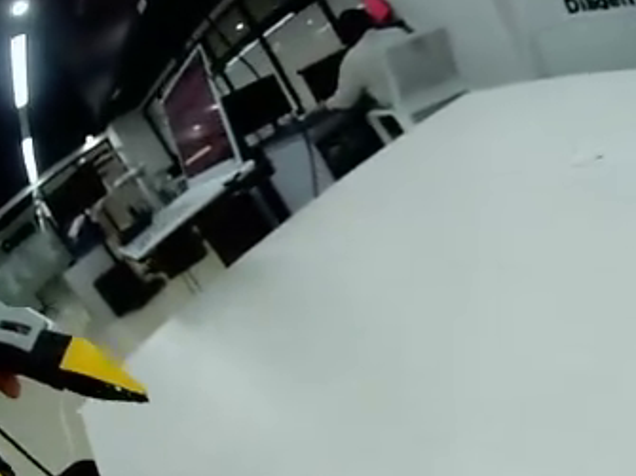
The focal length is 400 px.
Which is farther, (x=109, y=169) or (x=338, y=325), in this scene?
(x=109, y=169)

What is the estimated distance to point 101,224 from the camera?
3.495 m

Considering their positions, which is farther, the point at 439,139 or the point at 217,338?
the point at 439,139

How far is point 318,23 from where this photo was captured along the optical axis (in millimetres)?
3502

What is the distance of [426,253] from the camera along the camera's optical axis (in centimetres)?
38.6

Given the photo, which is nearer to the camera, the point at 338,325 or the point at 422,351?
the point at 422,351

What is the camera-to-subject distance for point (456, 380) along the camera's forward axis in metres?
0.229

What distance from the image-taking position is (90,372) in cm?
16.0

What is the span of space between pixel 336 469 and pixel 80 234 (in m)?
3.905

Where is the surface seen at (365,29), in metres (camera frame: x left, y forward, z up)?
(-0.256, 2.022, 1.176)

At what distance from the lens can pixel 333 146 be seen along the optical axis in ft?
7.198

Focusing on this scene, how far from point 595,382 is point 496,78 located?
2.345 metres

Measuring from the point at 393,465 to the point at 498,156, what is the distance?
472mm

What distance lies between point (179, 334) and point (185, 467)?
0.819ft

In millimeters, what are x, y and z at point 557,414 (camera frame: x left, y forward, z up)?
(-128, 170, -88)

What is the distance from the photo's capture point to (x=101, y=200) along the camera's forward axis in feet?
10.663

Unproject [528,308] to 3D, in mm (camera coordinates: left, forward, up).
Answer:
(-148, 252, -45)

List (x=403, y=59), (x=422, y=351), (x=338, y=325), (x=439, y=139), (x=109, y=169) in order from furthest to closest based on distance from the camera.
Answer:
1. (x=109, y=169)
2. (x=403, y=59)
3. (x=439, y=139)
4. (x=338, y=325)
5. (x=422, y=351)

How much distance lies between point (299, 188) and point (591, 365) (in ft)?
6.816

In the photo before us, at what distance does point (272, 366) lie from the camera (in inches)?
13.24

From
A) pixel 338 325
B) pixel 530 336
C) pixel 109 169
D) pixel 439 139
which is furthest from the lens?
pixel 109 169

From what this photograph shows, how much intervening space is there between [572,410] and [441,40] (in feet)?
6.473

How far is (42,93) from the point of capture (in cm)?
334.8
